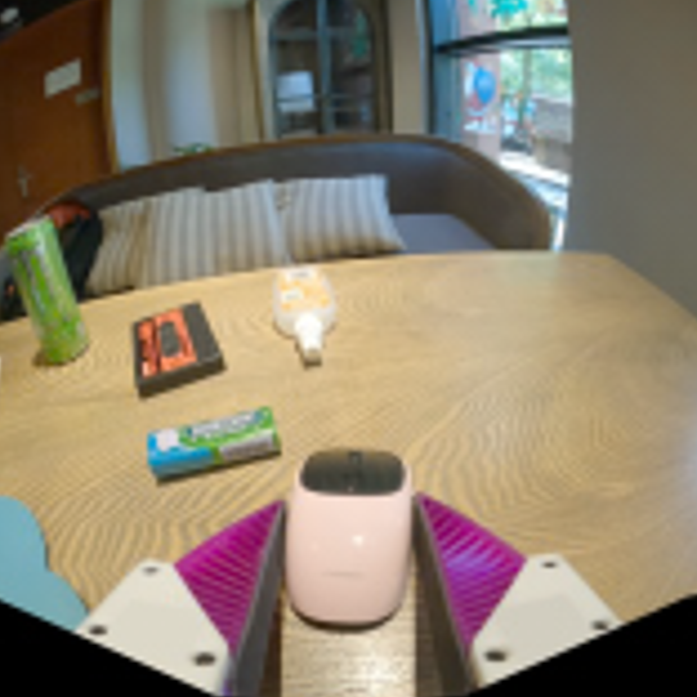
**Question:** Camera distance of the spot at pixel column 551, row 100?
(a) 1180 mm
(b) 290 mm
(c) 585 mm
(d) 2381 mm
**Answer:** (a) 1180 mm

**Question:** So which is further, the spot at pixel column 42, row 471 or the spot at pixel column 163, row 113?
(a) the spot at pixel column 163, row 113
(b) the spot at pixel column 42, row 471
**Answer:** (a) the spot at pixel column 163, row 113

**Question:** Find the distance between the spot at pixel column 172, row 149 and the camera.
(a) 2228 mm
(b) 528 mm
(c) 1084 mm
**Answer:** (a) 2228 mm

**Question:** What's the depth of the spot at pixel column 100, row 569 in this frame?
(a) 407 mm
(b) 647 mm
(c) 160 mm
(d) 255 mm
**Answer:** (c) 160 mm

**Question:** The spot at pixel column 180, row 475 — depth?
(a) 70 mm
(b) 224 mm
(c) 125 mm
(d) 402 mm
**Answer:** (b) 224 mm

**Question:** Give the 3D distance separating the spot at pixel column 180, row 475 and the spot at pixel column 457, row 377.
(a) 214 mm
(b) 90 mm
(c) 138 mm
**Answer:** (a) 214 mm

